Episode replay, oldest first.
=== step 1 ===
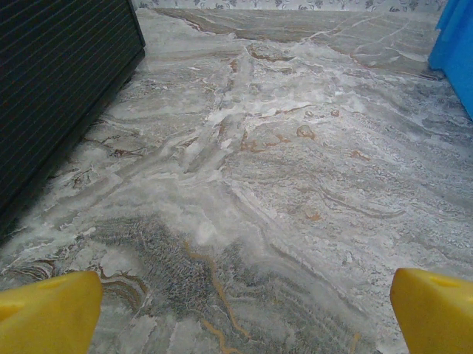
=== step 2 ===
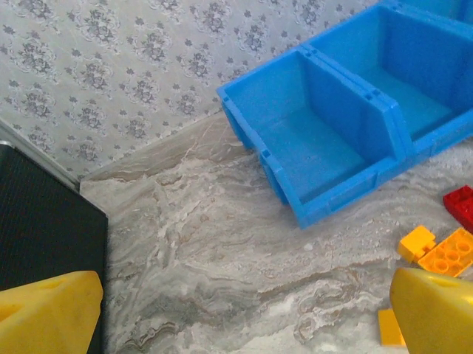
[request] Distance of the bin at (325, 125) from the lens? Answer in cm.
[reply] 48.6
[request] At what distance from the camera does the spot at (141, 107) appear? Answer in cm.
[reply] 57.2
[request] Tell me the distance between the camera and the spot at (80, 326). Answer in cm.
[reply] 8.3
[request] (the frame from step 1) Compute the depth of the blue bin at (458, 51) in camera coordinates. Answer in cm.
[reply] 23.3
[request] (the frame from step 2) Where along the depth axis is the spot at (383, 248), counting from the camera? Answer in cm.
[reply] 34.9
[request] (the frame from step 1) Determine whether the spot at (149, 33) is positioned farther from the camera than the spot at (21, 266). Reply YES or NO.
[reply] YES
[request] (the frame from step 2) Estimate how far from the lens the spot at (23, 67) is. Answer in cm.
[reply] 46.3
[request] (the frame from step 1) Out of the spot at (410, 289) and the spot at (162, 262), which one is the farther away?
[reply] spot at (162, 262)
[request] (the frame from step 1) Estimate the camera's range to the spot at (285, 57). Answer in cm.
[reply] 29.1
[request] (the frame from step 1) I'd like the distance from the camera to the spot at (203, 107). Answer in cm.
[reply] 24.9
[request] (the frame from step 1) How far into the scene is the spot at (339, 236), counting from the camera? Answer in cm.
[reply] 16.7
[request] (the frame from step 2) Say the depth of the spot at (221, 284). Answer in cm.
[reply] 38.5
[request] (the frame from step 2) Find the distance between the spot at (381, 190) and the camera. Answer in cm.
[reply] 39.3
